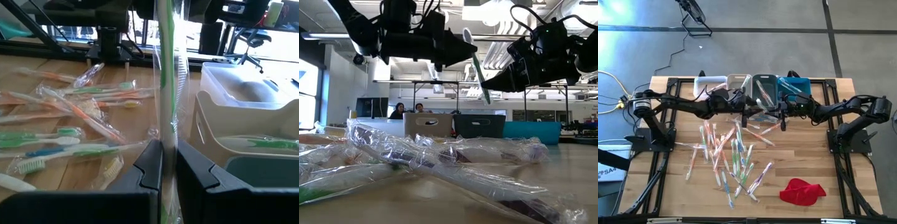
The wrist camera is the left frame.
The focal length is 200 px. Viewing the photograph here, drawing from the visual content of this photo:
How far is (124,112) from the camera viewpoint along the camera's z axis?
0.382 meters

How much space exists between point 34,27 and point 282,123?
2.047 feet

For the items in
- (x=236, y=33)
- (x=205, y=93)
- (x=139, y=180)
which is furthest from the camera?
(x=236, y=33)

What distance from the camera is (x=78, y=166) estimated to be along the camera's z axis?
26.6 centimetres

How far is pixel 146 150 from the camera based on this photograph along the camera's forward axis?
0.089 metres

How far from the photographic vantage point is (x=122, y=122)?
35.4 cm

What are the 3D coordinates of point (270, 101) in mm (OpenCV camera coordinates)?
(239, -20, 398)

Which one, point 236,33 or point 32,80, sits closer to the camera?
point 32,80

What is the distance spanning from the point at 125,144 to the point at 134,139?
0.022 meters

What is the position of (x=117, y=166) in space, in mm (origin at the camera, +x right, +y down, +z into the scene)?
(-41, 71, 261)

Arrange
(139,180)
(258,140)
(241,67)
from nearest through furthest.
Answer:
(139,180), (258,140), (241,67)

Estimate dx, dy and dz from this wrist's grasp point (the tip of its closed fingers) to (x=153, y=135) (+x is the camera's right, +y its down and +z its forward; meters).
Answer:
(-0.005, 0.020, 0.225)

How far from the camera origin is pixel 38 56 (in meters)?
0.569

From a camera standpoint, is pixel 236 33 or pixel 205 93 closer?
pixel 205 93

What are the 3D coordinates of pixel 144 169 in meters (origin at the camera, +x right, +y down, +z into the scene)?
(-0.002, 0.020, 0.070)

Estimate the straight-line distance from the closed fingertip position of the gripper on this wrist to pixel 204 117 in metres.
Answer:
0.156

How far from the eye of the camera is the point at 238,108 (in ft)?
1.088

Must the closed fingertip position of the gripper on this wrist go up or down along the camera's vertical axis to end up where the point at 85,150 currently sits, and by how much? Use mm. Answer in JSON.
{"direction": "down", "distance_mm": 34}

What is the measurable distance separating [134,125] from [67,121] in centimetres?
11.4

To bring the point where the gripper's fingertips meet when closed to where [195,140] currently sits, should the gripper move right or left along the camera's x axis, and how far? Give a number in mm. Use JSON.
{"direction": "right", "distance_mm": 55}

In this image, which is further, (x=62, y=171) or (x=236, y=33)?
(x=236, y=33)

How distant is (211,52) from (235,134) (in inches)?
124.53

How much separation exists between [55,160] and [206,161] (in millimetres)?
242

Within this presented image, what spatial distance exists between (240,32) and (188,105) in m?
3.183

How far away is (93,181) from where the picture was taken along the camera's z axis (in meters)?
0.248

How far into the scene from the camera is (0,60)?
52.9cm

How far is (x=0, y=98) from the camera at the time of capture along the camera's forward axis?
0.368 meters
